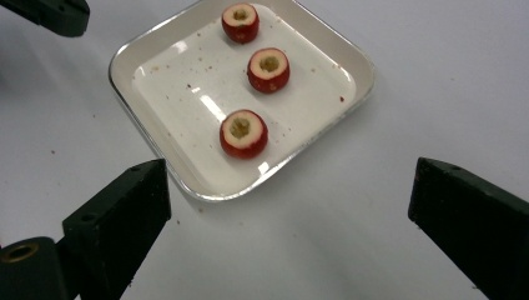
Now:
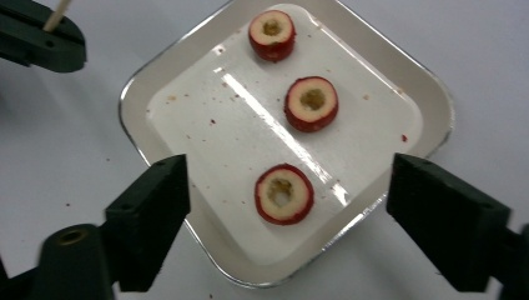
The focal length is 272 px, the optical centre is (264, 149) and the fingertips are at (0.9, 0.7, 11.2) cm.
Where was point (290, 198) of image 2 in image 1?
[247, 132]
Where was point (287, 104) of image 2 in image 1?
[249, 67]
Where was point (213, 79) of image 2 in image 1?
[191, 55]
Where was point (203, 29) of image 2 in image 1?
[185, 15]
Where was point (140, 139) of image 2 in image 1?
[125, 95]
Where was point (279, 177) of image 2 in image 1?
[240, 117]
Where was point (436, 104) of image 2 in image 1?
[363, 71]
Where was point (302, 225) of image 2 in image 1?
[256, 161]
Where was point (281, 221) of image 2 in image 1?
[240, 151]
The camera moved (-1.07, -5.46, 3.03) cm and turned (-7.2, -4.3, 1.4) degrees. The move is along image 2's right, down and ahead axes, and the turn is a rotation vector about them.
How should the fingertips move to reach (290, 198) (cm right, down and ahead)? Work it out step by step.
Match in image 1: (247, 132)
Lens distortion: small
Corrected for the turn = (247, 132) rotated by (7.2, 4.3, -1.4) degrees = (267, 97)
Disparity in y = 97 - 198 = -101 px
Pixels from centre = 97 - 149 = -52 px
Depth = (focal length * move down - pixels from centre * move ahead) / disparity = (272 * (-5.46) - (-52) * 3.03) / (-101) = (-1485.12 - (-157.56)) / (-101) = -1327.56 / (-101) = 13.1 cm
Right of the camera = (x - centre x) * depth / focal length = (290 - 264) * 13.1 / 272 = 1.3 cm
Down from the camera = (y - centre y) * depth / focal length = (198 - 149) * 13.1 / 272 = 2.4 cm
Offset = (right, down, depth) - fingertips = (1.3, 2.4, 13.1) - (0.9, 0.7, 11.2) = (0.4, 1.7, 1.9) cm
Would closing now pinch that exact spot? no
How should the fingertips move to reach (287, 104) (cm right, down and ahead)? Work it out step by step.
Match in image 1: (249, 67)
Lens distortion: small
Corrected for the turn = (249, 67) rotated by (7.2, 4.3, -1.4) degrees = (267, 28)
Disparity in y = 28 - 104 = -76 px
Pixels from centre = 28 - 149 = -121 px
Depth = (focal length * move down - pixels from centre * move ahead) / disparity = (272 * (-5.46) - (-121) * 3.03) / (-76) = (-1485.12 - (-366.63)) / (-76) = -1118.49 / (-76) = 14.7 cm
Right of the camera = (x - centre x) * depth / focal length = (287 - 264) * 14.7 / 272 = 1.2 cm
Down from the camera = (y - centre y) * depth / focal length = (104 - 149) * 14.7 / 272 = -2.4 cm
Offset = (right, down, depth) - fingertips = (1.2, -2.4, 14.7) - (0.9, 0.7, 11.2) = (0.3, -3.1, 3.5) cm
Would closing now pinch that exact spot? no
